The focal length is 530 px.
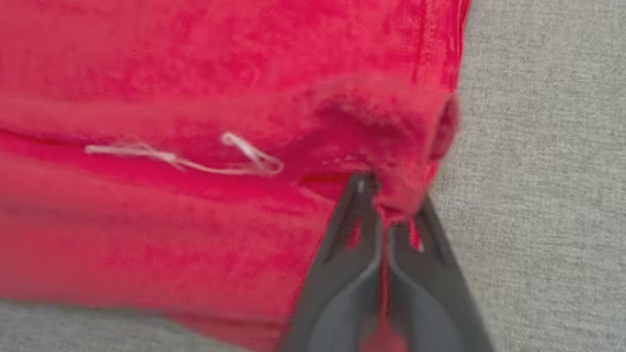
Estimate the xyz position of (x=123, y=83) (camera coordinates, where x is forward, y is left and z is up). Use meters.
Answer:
(0.212, 0.073, 0.036)

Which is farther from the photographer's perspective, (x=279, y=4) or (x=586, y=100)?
(x=279, y=4)

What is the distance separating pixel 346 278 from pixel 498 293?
100 millimetres

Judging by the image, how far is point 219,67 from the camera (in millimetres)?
206

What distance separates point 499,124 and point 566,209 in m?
0.036

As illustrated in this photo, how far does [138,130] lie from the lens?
0.612ft

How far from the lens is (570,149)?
0.171m

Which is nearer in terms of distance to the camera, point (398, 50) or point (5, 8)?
point (398, 50)

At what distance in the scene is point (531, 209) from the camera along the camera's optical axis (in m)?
0.167

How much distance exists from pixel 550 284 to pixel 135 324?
133 millimetres

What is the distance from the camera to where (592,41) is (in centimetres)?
18.4

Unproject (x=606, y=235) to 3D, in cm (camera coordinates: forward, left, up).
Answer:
(15.9, -9.2, -1.9)

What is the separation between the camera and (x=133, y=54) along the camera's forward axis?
0.712ft

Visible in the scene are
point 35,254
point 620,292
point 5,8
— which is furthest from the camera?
point 5,8

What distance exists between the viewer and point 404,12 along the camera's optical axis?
19.9 cm

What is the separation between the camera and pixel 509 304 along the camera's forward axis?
15.9 cm

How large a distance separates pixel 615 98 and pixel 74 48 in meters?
0.211
